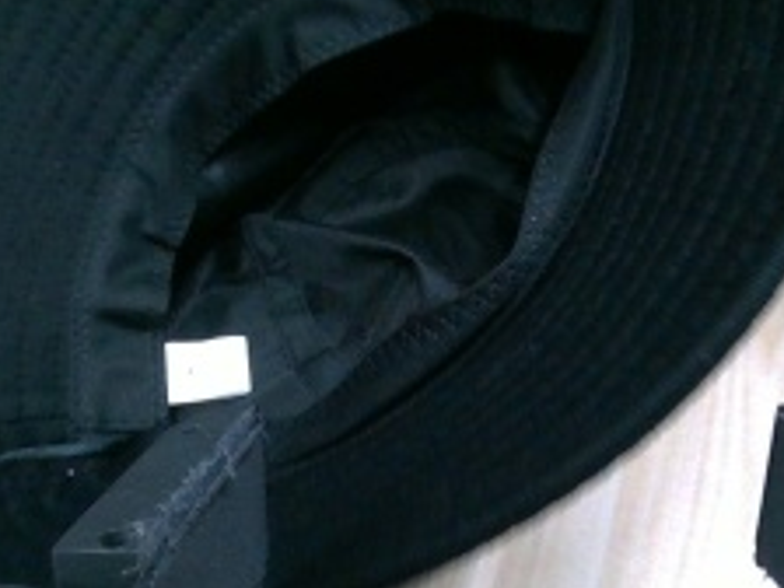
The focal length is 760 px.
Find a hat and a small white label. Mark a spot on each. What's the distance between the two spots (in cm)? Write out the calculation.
Hat: pixel (470, 187), depth ≈ 28.2 cm
Small white label: pixel (208, 369), depth ≈ 26.6 cm
Gap in the image plane ≈ 11.5 cm
Depth gap = 28.2 - 26.6 = 1.6 cm
Total distance = sqrt(gap in the image plane^2 + depth gap^2) = sqrt(11.5^2 + 1.6^2) = 11.6 cm
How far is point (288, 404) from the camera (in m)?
0.253
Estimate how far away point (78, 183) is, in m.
0.247
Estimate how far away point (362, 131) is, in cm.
29.0
